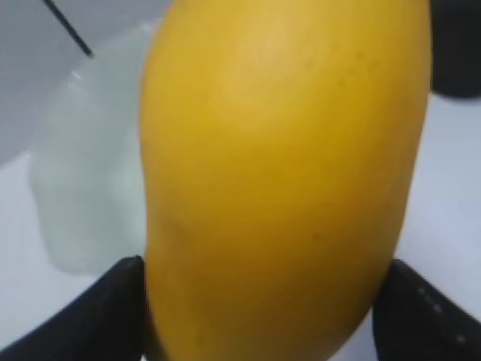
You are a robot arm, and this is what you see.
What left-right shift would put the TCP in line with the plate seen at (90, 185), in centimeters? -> Left 11.7 centimeters.
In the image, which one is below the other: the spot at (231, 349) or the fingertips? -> The spot at (231, 349).
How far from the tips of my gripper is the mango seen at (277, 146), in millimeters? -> 60 millimeters.
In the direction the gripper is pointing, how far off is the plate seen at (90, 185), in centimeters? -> 20.4 centimeters.
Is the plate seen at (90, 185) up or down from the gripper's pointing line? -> Down.
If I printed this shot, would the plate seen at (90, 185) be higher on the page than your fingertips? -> Yes.
